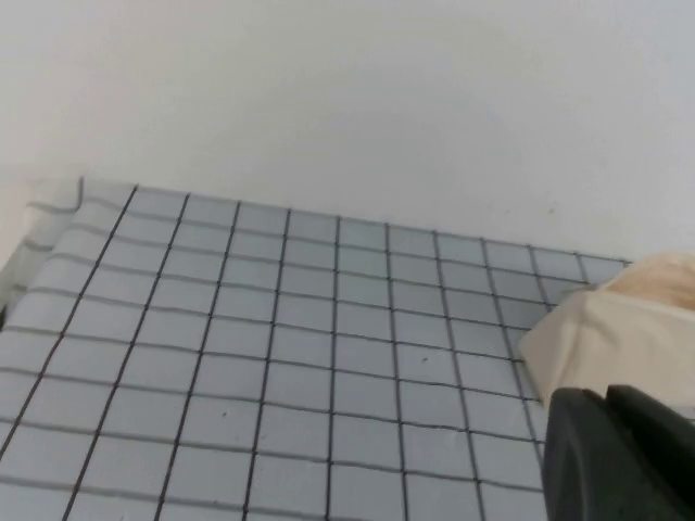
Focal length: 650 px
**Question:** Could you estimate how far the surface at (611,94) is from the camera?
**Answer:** 0.58m

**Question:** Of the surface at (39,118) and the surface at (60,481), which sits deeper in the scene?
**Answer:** the surface at (39,118)

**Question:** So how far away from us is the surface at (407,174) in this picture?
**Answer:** 0.63m

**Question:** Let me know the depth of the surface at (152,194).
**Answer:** 0.63m

